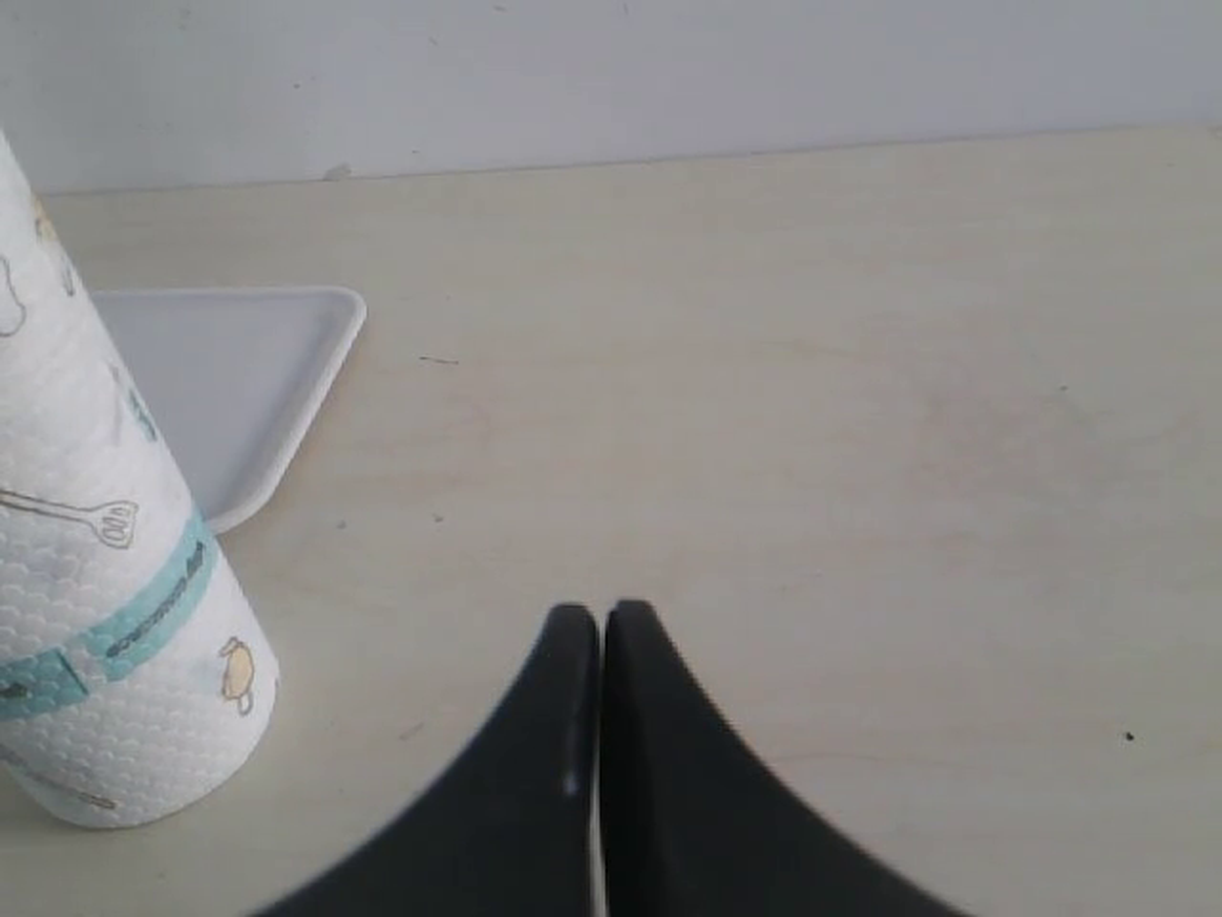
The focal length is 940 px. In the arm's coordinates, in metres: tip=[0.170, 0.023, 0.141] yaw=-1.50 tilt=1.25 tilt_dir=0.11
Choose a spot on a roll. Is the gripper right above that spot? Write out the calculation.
Roll: at (138, 660)
Going straight down, the gripper lands: below the image
Offset right in the image ≈ -0.135 m
Offset up in the image ≈ 0.085 m
Image right, in the arm's axes = (cos(yaw), sin(yaw)) = (cos(-1.50), sin(-1.50)) = (0.071, -0.997)
Image up, in the arm's axes = (-sin(yaw), cos(yaw)) = (0.997, 0.071)
Move = offset right × image right + offset up × image up = -0.135 × (0.071, -0.997) + 0.085 × (0.997, 0.071) = (0.075, 0.141) m
Goal = tip + move = (0.170, 0.023) + (0.075, 0.141) = (0.245, 0.164) m
Length of the move = √(0.075² + 0.141²) = 0.160 m
Lined up (within 0.02 m)? 0.160 ≥ 0.02, so no
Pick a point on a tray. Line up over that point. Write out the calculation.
Tray: at (235, 367)
Going straight down, the gripper lands: below the image
Offset right in the image ≈ -0.201 m
Offset up in the image ≈ 0.312 m
Image right, in the arm's axes = (cos(yaw), sin(yaw)) = (cos(-1.50), sin(-1.50)) = (0.071, -0.997)
Image up, in the arm's axes = (-sin(yaw), cos(yaw)) = (0.997, 0.071)
Move = offset right × image right + offset up × image up = -0.201 × (0.071, -0.997) + 0.312 × (0.997, 0.071) = (0.297, 0.223) m
Goal = tip + move = (0.170, 0.023) + (0.297, 0.223) = (0.467, 0.246) m
Length of the move = √(0.297² + 0.223²) = 0.371 m
Lined up to begin with (within 0.02 m)? 0.371 ≥ 0.02, so no
